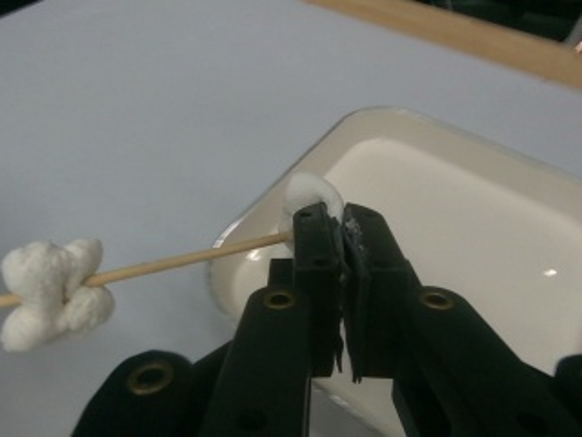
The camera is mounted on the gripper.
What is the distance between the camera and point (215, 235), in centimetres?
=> about 19.4 cm
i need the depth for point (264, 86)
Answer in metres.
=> about 0.269 m
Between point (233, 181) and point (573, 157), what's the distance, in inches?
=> about 7.5 in
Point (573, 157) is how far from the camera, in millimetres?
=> about 220 mm
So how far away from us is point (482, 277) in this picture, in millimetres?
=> about 173 mm
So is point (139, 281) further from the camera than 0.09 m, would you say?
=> yes
